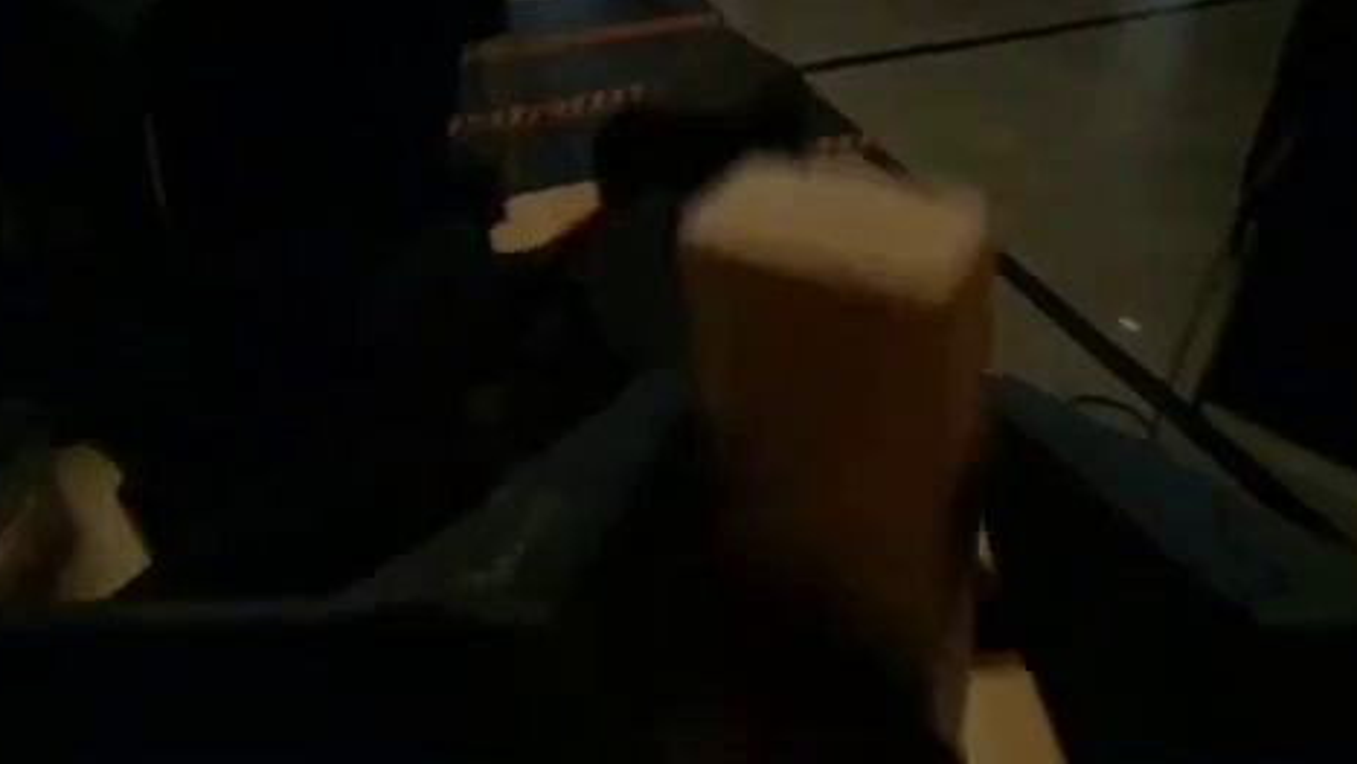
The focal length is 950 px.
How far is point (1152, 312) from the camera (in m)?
2.149
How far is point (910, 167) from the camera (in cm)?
269.9
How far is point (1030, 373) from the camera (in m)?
1.979
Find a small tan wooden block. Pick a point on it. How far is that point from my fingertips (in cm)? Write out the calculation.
Where the fingertips would meet: at (845, 407), depth ≈ 10.9 cm
Small tan wooden block: at (835, 257), depth ≈ 8.4 cm
Forward = object depth − fingertip depth = 8.4 − 10.9 = -2.5 cm
Right of the fingertips ≈ -0.3 cm
Down from the fingertips ≈ -1.8 cm
Distance = √(forward² + right² + down²) = √((-2.5)² + (-0.3)² + (-1.8)²) = 3.1 cm
